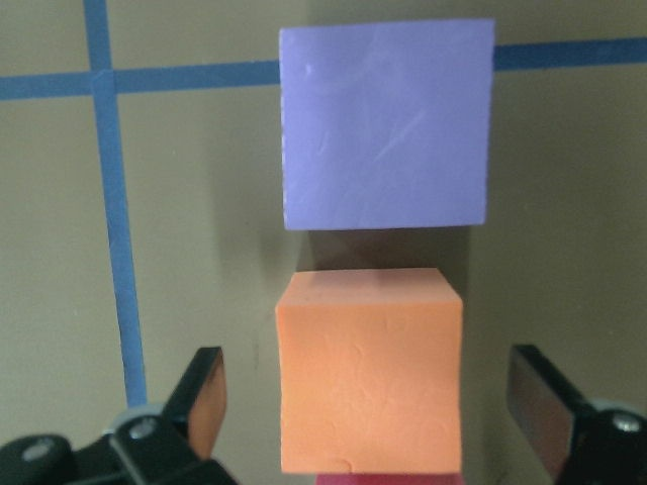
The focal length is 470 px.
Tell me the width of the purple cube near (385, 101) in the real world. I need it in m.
0.060
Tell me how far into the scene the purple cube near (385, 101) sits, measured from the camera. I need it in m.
0.138
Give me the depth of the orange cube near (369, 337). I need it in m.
0.152
